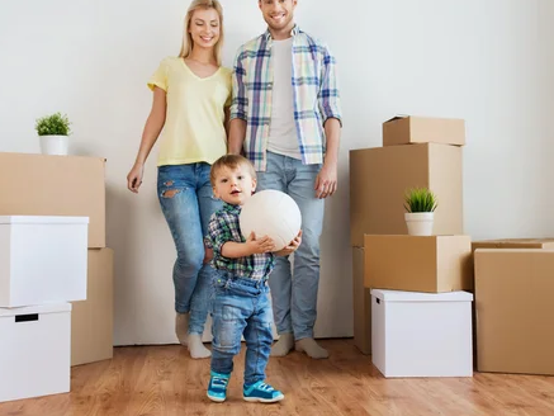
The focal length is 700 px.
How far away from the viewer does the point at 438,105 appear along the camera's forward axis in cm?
322

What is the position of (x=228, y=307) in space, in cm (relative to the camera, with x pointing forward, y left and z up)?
(205, 14, -29)

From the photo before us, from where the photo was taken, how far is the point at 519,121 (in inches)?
128

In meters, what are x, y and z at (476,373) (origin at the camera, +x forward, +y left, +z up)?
(2.43, -0.69, -0.57)

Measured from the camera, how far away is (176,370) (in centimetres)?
250

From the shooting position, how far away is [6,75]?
298cm

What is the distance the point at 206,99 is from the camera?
2810 millimetres

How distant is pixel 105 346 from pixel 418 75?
1.81 metres

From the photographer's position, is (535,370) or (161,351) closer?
(535,370)

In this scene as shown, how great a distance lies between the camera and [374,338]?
2.57 meters

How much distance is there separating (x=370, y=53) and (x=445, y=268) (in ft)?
3.92

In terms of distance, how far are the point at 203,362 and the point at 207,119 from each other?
0.94 m

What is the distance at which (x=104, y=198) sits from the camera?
2.76 meters

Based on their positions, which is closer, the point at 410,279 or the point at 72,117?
the point at 410,279

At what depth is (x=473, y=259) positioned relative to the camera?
2.53 meters

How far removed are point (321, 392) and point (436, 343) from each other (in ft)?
1.60

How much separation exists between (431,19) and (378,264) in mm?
1320

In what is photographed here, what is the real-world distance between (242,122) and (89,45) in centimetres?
79

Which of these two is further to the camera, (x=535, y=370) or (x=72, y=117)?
(x=72, y=117)

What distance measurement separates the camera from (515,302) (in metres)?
2.40

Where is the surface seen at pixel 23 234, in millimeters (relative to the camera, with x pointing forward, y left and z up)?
(2159, 776, -79)
